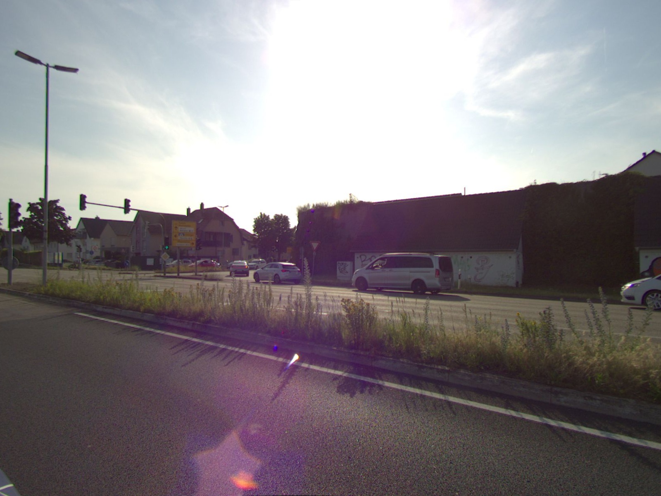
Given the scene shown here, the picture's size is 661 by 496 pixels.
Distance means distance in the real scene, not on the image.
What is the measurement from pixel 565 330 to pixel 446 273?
10.7 m

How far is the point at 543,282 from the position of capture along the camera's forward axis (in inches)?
1077

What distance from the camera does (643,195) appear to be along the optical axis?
81.3 ft

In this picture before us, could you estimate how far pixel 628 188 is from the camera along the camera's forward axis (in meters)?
25.5

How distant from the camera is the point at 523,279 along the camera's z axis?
91.6ft

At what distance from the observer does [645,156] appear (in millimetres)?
35485

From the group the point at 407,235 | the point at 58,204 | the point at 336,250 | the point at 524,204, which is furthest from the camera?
the point at 58,204

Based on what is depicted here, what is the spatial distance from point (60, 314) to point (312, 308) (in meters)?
6.45

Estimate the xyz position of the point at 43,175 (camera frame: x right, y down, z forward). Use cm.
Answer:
(-1062, -260, 1449)

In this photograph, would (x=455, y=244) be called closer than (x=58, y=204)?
Yes

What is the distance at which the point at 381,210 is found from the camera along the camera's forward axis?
3544cm

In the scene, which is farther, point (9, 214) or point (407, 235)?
point (407, 235)

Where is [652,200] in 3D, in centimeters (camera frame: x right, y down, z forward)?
(1777, -257, 2431)

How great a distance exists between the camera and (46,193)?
47.7 ft

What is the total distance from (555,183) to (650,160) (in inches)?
538

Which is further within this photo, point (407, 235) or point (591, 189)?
point (407, 235)

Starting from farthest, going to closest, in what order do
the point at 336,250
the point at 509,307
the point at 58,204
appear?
1. the point at 58,204
2. the point at 336,250
3. the point at 509,307

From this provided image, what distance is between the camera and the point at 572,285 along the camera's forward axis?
86.4ft

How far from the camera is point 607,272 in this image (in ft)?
84.4

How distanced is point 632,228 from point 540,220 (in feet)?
15.4

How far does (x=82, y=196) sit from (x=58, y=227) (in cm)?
5216

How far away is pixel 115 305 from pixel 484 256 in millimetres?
23521

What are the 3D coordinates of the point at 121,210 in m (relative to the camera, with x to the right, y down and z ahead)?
(-16.65, -2.94, 31.65)
